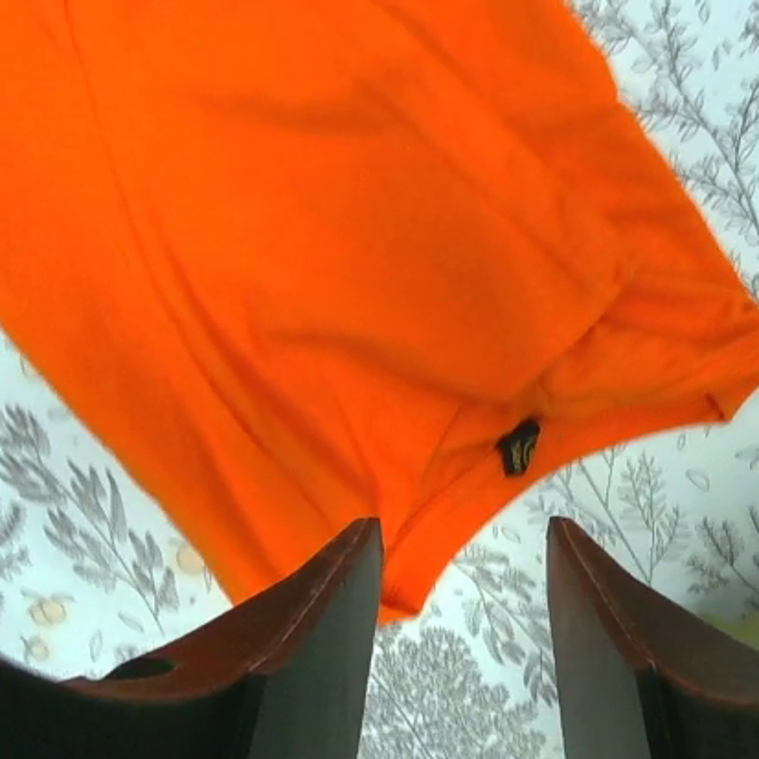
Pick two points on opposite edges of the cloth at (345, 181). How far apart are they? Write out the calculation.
Actual span: about 21.0 cm
Endpoints: (50, 381), (577, 26)
Apparent span = sqrt((577 - 50)^2 + (381 - 26)^2) = 635 px
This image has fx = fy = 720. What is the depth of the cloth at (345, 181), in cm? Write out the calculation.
Distance from the camera = focal length * actual span / apparent span = 720 * 21.0 / 635 = 23.8 cm
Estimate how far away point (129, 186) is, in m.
0.227
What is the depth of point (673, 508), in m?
0.284
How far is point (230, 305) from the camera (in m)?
0.242
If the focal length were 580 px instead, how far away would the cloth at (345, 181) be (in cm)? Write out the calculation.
Distance from the camera = focal length * actual span / apparent span = 580 * 21.0 / 635 = 19.2 cm
